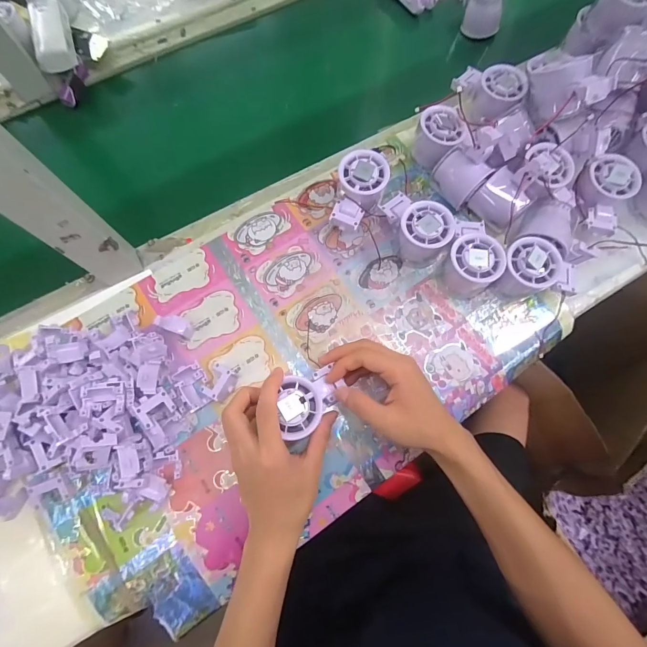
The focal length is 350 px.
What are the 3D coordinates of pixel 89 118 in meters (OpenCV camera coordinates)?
(-0.371, -0.325, 0.559)

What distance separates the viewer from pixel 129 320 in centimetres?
38.1

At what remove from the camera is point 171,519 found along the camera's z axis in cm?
35.0

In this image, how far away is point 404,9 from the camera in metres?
0.584

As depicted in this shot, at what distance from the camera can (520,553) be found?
0.305 meters

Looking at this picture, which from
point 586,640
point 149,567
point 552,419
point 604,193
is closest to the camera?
point 586,640

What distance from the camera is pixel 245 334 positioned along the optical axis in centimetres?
40.3

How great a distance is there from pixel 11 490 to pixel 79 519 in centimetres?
7.4

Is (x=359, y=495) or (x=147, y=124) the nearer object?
(x=359, y=495)

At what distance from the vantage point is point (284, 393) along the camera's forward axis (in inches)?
13.21

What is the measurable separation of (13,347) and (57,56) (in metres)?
0.411

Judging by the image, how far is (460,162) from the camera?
16.49 inches

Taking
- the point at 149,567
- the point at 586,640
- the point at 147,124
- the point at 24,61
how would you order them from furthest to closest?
the point at 147,124 > the point at 24,61 > the point at 149,567 > the point at 586,640

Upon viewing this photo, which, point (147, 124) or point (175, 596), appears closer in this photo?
point (175, 596)

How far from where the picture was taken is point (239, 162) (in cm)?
72.3

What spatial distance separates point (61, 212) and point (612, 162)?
0.578 m

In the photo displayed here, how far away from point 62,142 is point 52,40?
0.132 metres

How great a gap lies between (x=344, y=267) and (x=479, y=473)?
0.259 meters

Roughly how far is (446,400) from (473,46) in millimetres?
577

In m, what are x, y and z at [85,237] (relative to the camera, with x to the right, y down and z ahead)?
(-0.226, -0.082, 0.335)

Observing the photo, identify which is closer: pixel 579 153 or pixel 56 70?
pixel 579 153

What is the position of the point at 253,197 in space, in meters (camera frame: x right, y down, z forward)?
(-0.091, -0.164, 0.460)

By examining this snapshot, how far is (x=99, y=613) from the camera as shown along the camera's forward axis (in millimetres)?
331
